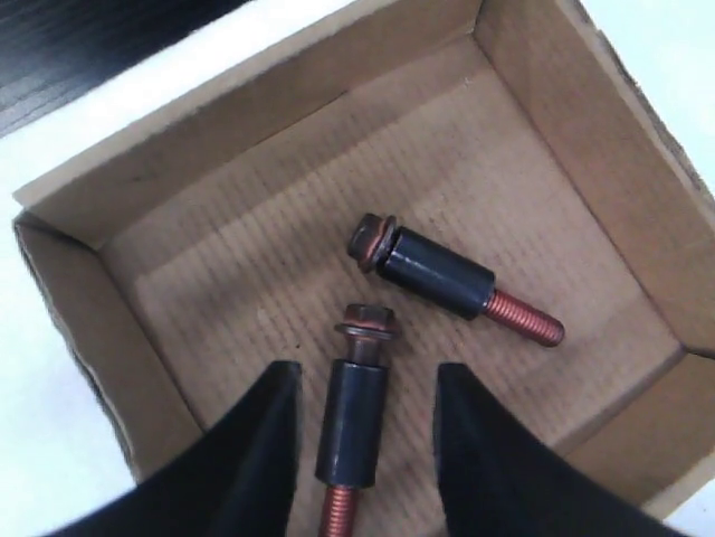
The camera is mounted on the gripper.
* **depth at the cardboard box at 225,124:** 157 mm.
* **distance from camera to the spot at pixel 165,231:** 176 mm.
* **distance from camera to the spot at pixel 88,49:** 184 mm.
